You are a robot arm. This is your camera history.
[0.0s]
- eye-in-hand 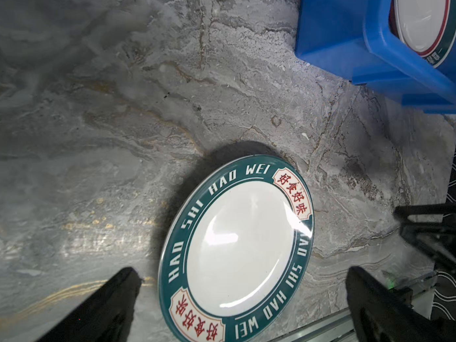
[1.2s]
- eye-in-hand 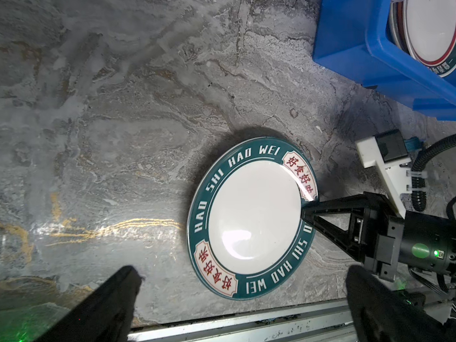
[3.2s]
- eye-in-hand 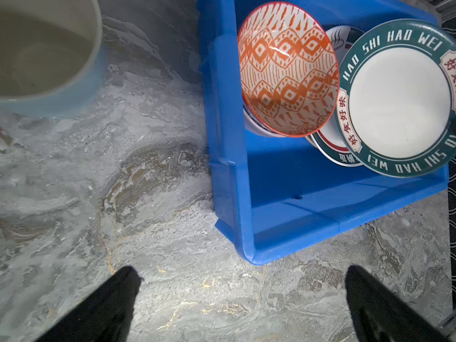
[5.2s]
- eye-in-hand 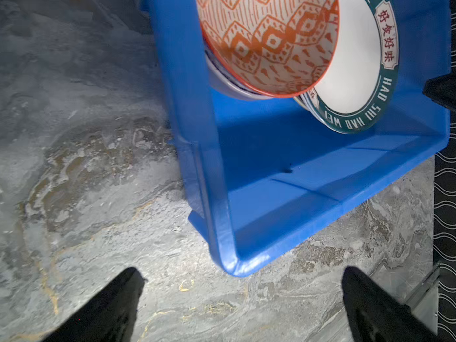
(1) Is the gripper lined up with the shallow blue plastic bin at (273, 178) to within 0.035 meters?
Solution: no
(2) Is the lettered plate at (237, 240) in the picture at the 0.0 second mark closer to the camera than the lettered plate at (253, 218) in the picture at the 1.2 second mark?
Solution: yes
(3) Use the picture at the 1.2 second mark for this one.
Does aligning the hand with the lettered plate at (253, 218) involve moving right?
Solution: yes
